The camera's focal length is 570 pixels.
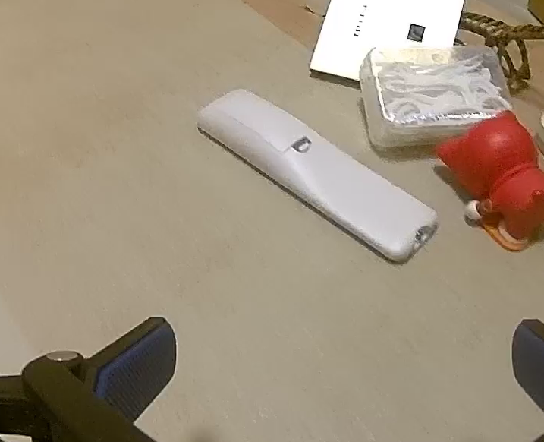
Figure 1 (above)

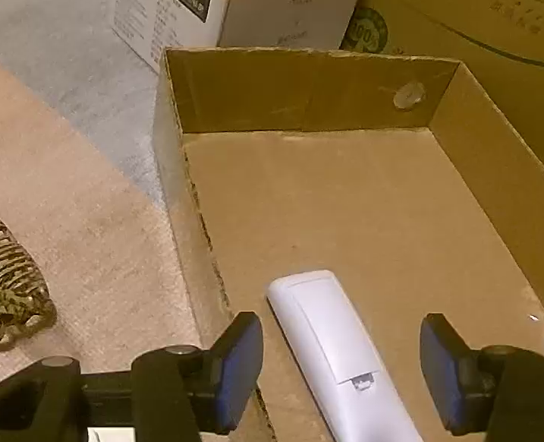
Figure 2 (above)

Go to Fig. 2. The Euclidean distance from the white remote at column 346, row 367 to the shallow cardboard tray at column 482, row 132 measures 199 mm.
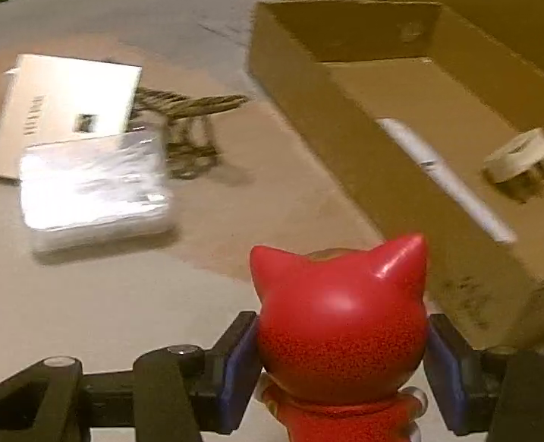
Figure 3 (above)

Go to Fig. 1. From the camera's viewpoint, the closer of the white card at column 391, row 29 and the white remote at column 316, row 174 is the white remote.
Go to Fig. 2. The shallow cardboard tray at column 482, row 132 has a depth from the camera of 360 mm.
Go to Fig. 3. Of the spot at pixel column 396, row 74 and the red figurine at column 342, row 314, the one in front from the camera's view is the red figurine at column 342, row 314.
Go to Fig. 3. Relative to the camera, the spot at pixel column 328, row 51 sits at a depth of 513 mm.
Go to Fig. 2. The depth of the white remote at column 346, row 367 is 252 mm.
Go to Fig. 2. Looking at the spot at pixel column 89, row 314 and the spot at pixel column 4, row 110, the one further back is the spot at pixel column 4, row 110.
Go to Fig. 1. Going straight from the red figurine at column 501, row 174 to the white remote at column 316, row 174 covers 95 mm.
